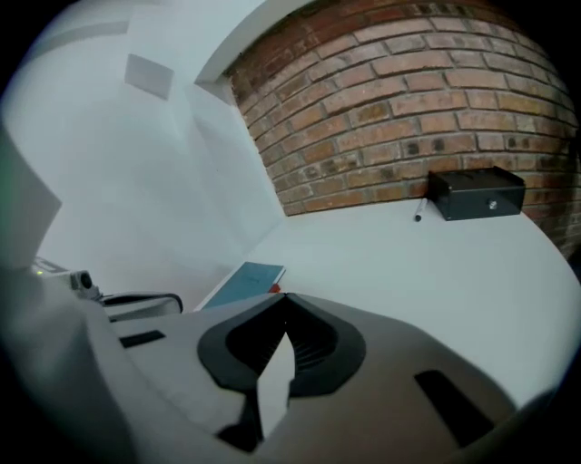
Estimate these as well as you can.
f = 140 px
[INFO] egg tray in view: No
[INFO] depth reading for point (385, 292): 6.6 in
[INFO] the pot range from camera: Pot not found
[INFO] pixel of the notebook: (248, 278)
